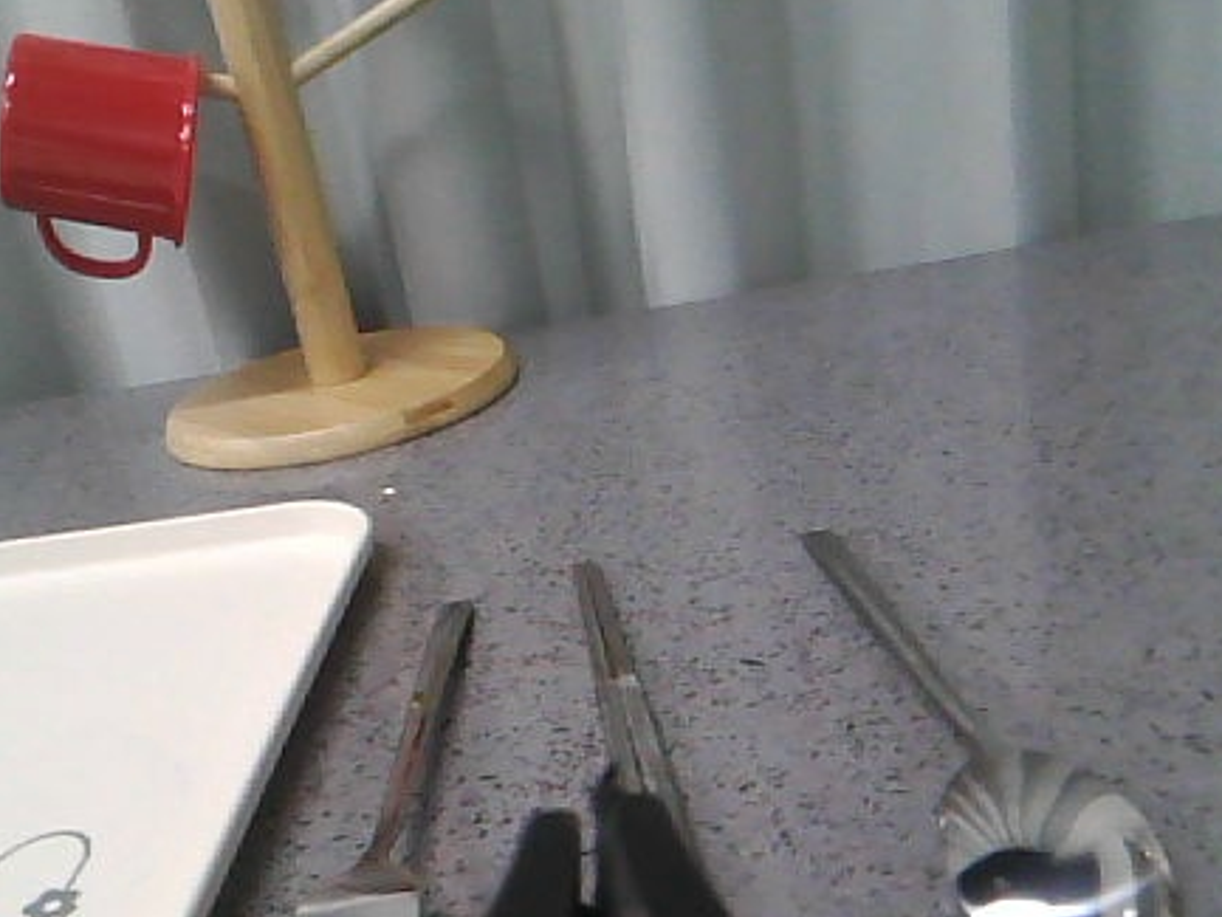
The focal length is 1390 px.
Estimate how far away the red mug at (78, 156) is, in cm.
47.8
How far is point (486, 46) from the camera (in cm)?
62.2
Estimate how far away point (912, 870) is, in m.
0.26
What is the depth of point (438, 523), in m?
0.45
